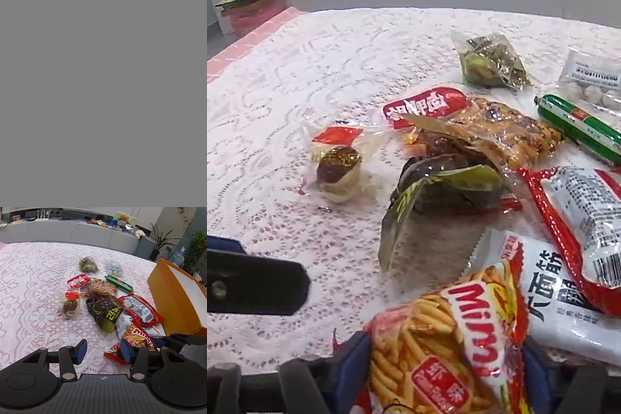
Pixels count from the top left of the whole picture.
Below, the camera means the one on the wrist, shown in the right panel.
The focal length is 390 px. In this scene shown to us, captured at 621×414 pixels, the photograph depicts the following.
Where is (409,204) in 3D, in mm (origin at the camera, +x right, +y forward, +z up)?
(-2, 176, 1)

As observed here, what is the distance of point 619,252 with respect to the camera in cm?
16.1

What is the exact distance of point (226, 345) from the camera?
7.69 inches

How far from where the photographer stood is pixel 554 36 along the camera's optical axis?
425mm

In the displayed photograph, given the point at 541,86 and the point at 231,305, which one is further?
the point at 541,86

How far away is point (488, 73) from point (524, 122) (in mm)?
90

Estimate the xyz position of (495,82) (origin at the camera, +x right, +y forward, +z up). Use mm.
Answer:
(71, 336, 113)

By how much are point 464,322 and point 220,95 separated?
458 mm

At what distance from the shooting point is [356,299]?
0.207 m

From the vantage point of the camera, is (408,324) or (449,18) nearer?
(408,324)

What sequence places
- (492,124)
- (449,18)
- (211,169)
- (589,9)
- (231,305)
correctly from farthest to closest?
1. (589,9)
2. (449,18)
3. (211,169)
4. (492,124)
5. (231,305)

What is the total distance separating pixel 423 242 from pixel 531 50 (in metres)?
0.290

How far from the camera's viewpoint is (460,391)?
0.371 ft

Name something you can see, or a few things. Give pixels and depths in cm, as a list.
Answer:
- white gluten-snack packet (581,315): 16.6 cm

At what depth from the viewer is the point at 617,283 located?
0.159 meters

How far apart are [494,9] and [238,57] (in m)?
1.338

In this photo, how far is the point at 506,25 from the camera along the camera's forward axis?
0.462 meters

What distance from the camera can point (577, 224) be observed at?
0.186 metres
